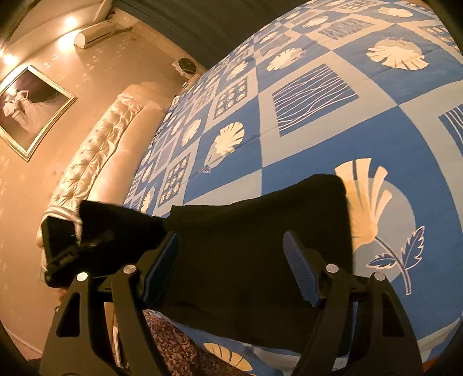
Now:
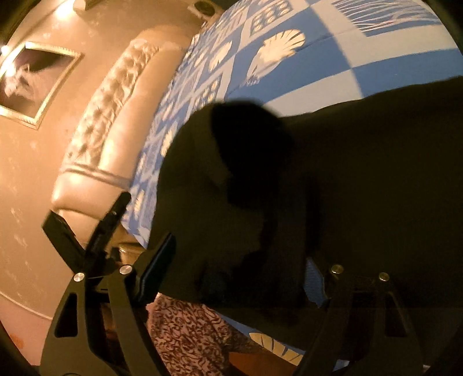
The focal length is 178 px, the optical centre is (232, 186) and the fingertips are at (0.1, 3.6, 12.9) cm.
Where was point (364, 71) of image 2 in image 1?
[267, 171]
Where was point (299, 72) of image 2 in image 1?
[232, 169]
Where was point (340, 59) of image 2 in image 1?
[257, 159]
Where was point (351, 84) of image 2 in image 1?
[257, 182]
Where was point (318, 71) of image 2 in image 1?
[242, 170]
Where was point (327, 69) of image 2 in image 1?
[248, 168]
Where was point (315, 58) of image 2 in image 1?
[244, 157]
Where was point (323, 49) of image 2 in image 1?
[251, 149]
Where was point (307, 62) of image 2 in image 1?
[239, 159]
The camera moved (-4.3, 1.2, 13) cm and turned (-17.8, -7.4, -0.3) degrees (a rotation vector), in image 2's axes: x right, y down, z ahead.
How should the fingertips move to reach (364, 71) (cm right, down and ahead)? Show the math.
Match in image 1: (267, 171)
Lens distortion: too large to triangulate
Depth ~ 11.2 cm
Right of the camera ~ 13.3 cm
Down from the camera ~ -11.6 cm
From the fingertips = (right, down, depth) - fingertips = (13.3, -11.6, 11.2) - (0.1, 3.6, 12.9) = (13.2, -15.2, -1.7) cm
Between the fingers? no
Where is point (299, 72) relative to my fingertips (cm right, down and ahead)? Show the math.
Match in image 1: (232, 169)
Lens distortion: too large to triangulate
Depth ~ 18.5 cm
Right of the camera ~ 8.7 cm
Down from the camera ~ -14.8 cm
From the fingertips = (right, down, depth) - fingertips = (8.7, -14.8, 18.5) - (0.1, 3.6, 12.9) = (8.6, -18.4, 5.6) cm
Between the fingers? no
